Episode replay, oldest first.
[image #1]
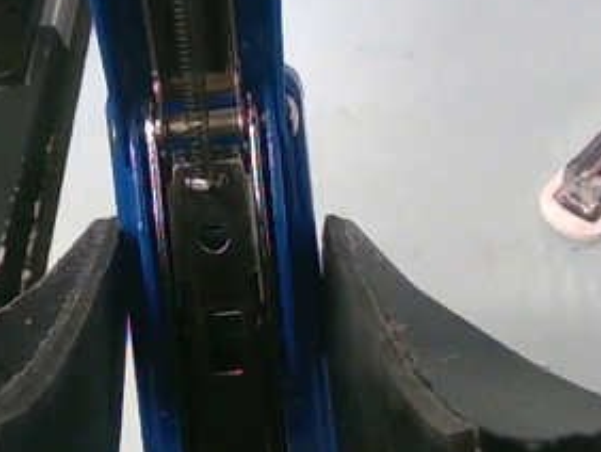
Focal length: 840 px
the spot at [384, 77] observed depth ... 40.9 centimetres
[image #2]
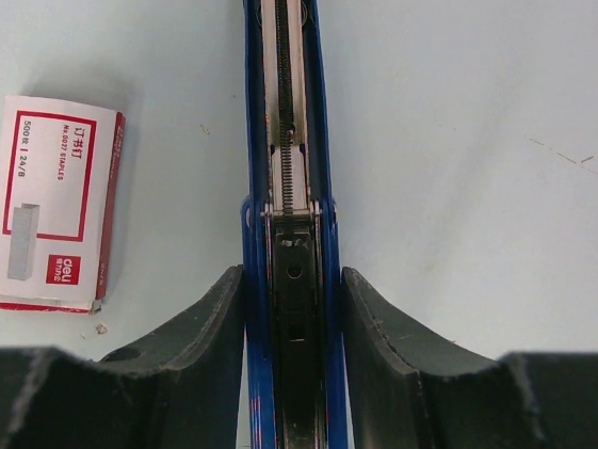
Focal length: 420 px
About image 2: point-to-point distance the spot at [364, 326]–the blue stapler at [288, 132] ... 6.5 centimetres
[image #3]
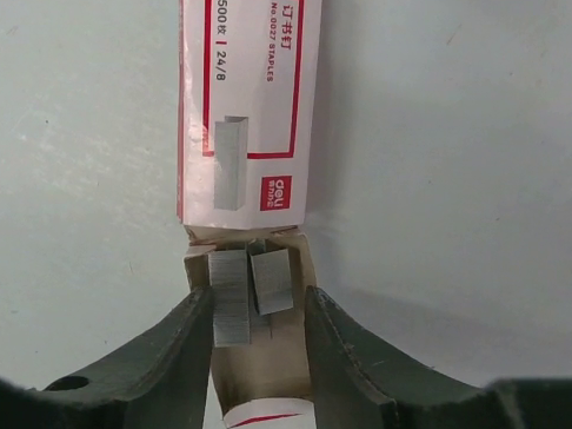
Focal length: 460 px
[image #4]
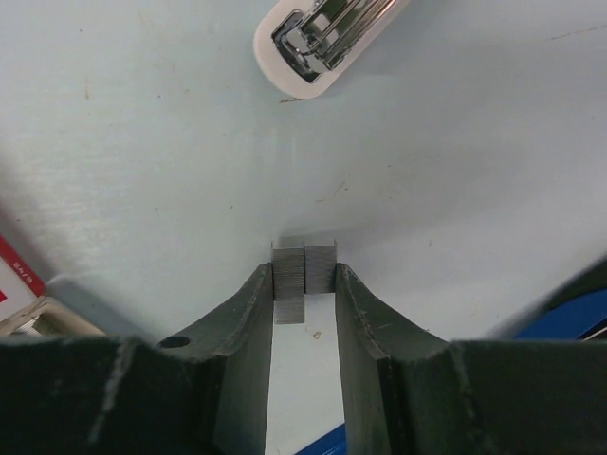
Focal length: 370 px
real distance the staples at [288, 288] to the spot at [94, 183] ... 7.9 centimetres
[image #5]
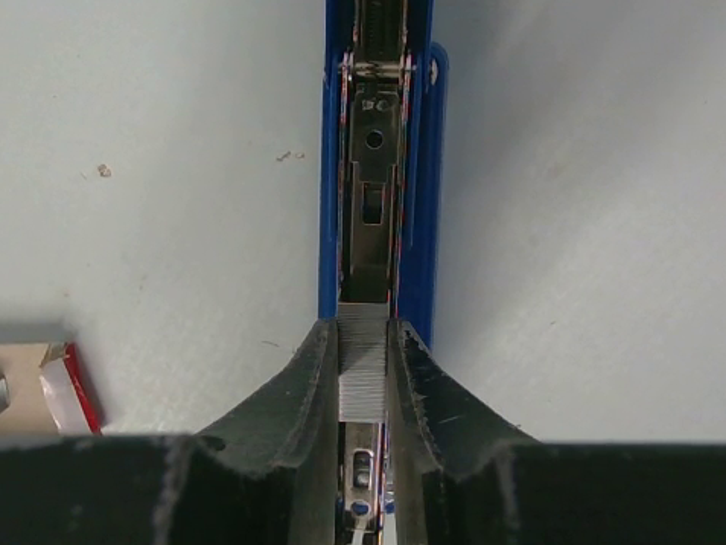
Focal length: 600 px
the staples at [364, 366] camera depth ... 15.2 centimetres
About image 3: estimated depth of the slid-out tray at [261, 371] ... 16.3 centimetres
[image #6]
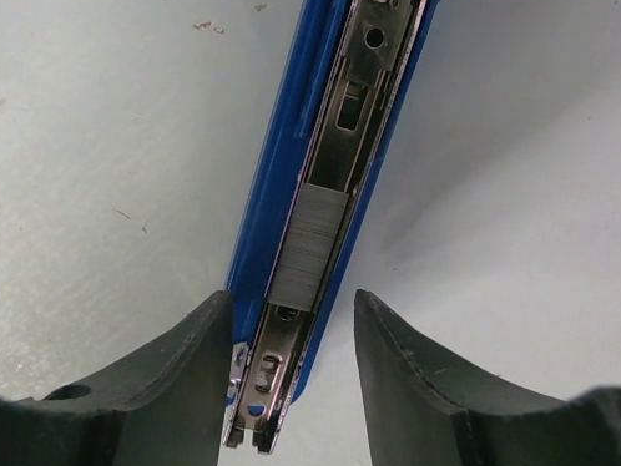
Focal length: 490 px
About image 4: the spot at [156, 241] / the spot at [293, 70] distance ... 7.9 centimetres
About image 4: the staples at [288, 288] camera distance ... 14.8 centimetres
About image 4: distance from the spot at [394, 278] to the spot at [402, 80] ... 8.7 centimetres
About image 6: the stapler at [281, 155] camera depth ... 12.4 centimetres
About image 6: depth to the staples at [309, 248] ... 13.0 centimetres
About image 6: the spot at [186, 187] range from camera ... 14.9 centimetres
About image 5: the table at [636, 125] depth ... 15.5 centimetres
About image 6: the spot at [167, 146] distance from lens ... 14.4 centimetres
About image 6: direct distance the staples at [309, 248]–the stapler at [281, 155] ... 2.6 centimetres
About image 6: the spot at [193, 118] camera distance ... 14.1 centimetres
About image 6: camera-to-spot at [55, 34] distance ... 13.1 centimetres
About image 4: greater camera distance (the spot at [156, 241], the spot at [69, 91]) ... the spot at [156, 241]
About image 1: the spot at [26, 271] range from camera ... 39.2 centimetres
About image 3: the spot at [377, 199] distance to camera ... 15.4 centimetres
